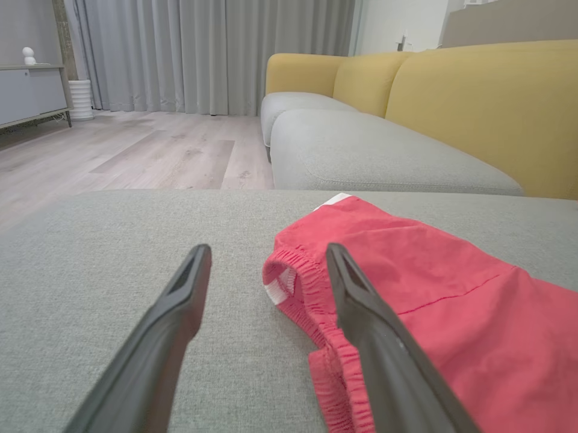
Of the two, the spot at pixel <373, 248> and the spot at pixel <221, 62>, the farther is the spot at pixel <221, 62>.
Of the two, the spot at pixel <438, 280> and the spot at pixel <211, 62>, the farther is the spot at pixel <211, 62>.
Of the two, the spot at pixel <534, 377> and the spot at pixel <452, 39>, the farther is the spot at pixel <452, 39>.
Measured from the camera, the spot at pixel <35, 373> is 0.166 m away.
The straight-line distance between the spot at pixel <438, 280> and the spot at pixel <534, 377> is 0.094 m.
